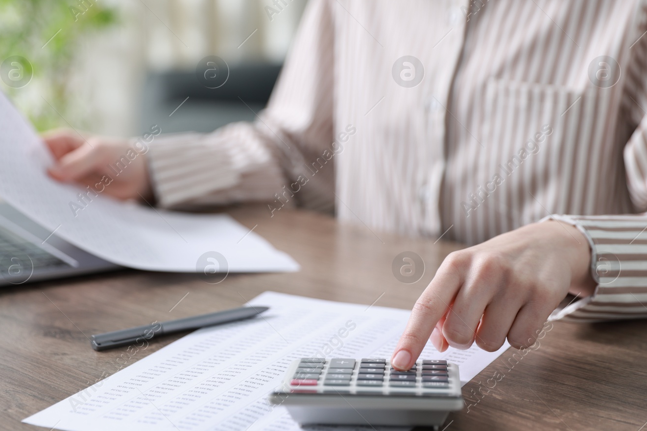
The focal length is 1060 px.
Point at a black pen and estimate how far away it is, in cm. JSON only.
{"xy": [172, 328], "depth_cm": 66.6}
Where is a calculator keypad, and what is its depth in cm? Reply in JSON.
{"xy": [369, 376], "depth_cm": 56.1}
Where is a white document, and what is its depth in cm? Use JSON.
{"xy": [99, 214], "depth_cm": 86.6}
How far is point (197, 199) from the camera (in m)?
0.999
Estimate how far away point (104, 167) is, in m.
0.949
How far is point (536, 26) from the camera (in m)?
0.918
